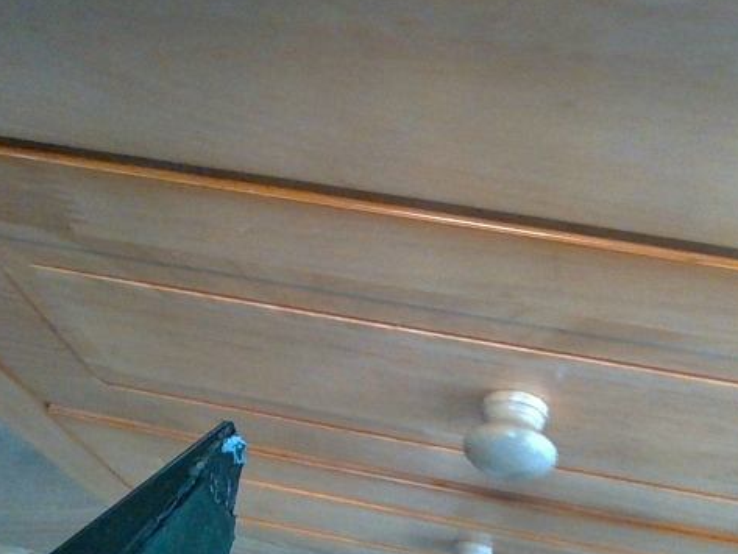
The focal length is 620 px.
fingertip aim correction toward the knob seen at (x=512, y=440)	Right 12 mm, down 41 mm
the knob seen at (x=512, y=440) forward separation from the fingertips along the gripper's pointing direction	44 mm
